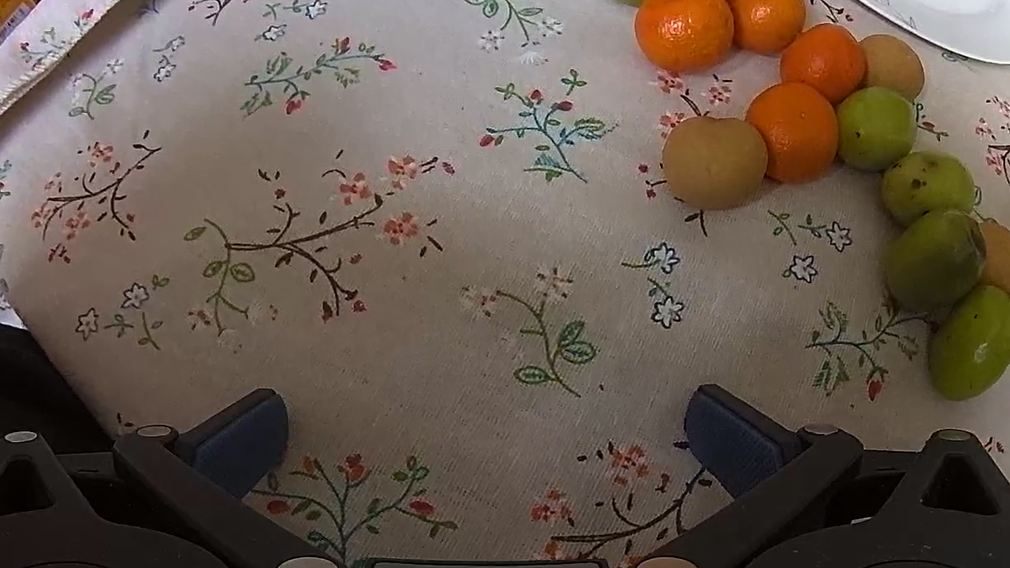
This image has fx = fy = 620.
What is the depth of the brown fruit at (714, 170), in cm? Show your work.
Actual size ≈ 2.6 cm
Edges: (714, 118), (714, 209)
Size in pixels = 209 − 118 = 91 px
Distance = focal length × actual size ÷ size in pixels = 620 × 2.6 ÷ 91 = 17.7 cm
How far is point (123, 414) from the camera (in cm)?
15.2
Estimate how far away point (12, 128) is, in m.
0.203
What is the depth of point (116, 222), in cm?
18.1
